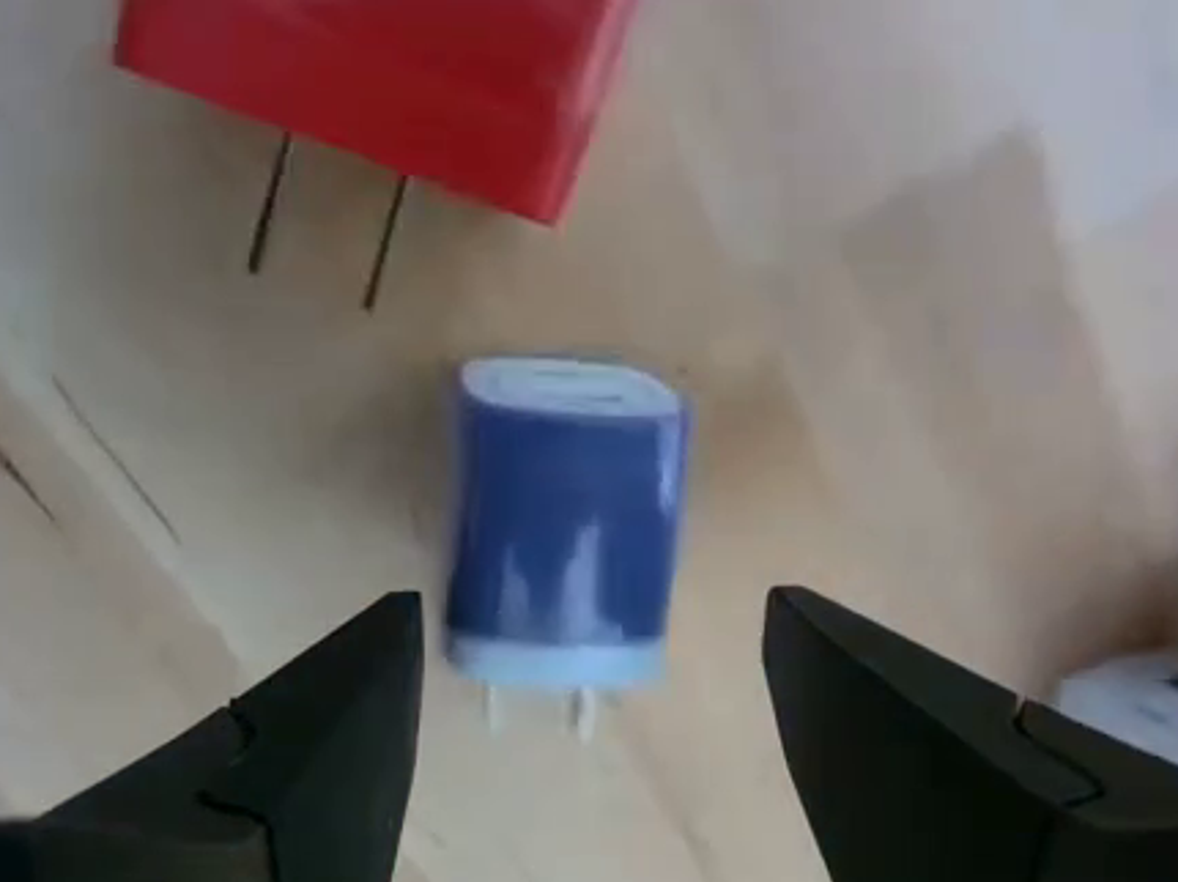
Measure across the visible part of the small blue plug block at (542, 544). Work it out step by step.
Real size ≈ 2.6 cm
Edges: (457, 539), (678, 552)
Size in the image = √((678 − 457)² + (552 − 539)²) = 221 px
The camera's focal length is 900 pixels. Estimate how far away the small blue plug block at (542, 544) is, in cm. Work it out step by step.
Distance = focal length × real size / size in the image = 900 × 2.6 / 221 = 10.6 cm
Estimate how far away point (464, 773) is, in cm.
14.6
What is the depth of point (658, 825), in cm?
15.5
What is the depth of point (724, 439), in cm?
13.0
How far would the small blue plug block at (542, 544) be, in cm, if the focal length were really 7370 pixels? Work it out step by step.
Distance = focal length × real size / size in the image = 7370 × 2.6 / 221 = 86.7 cm
